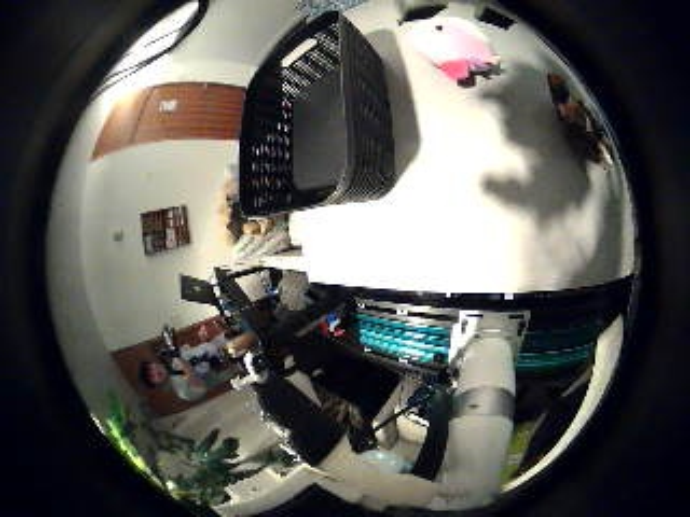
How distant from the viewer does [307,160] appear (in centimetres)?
33.8

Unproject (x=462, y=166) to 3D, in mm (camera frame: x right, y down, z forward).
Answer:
(162, -118, 170)

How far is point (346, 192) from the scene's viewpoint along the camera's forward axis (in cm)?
15.2

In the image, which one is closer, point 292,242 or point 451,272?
point 451,272

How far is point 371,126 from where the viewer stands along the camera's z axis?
155mm

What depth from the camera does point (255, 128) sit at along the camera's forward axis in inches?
11.09

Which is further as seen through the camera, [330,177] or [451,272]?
[330,177]

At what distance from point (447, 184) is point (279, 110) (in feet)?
1.390

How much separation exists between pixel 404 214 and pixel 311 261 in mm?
258

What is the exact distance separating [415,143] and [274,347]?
3.066 ft

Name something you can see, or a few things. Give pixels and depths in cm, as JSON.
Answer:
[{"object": "black slatted container", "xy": [311, 113], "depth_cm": 30.1}]

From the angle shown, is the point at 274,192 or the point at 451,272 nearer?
the point at 451,272

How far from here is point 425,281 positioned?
237 mm

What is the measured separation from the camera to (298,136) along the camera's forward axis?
13.41 inches

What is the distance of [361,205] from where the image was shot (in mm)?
287

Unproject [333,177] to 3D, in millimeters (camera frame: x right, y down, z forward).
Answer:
(-19, -151, 304)

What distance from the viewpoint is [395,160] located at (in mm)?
228

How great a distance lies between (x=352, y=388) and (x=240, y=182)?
4.874 feet
